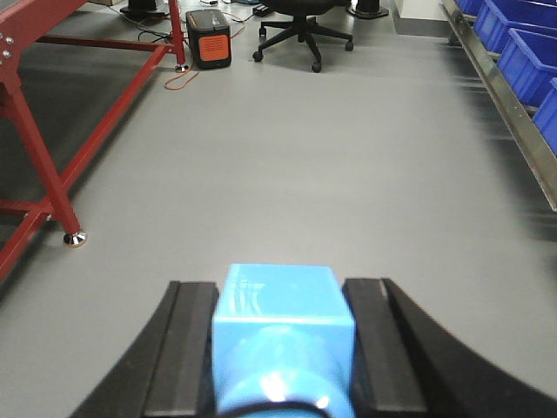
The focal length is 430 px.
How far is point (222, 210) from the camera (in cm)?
169.5
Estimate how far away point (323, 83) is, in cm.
246.5
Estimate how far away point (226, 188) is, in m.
1.789
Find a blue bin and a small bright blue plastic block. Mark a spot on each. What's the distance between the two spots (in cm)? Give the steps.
Blue bin: at (526, 63), depth ≈ 164.0 cm
Small bright blue plastic block: at (285, 328), depth ≈ 9.3 cm
Difference in the image plane ≈ 107.8 cm
Depth difference = 164.0 - 9.3 = 154.7 cm
Total distance = √(difference in the image plane² + depth difference²) = √(107.8² + 154.7²) = 188.6 cm
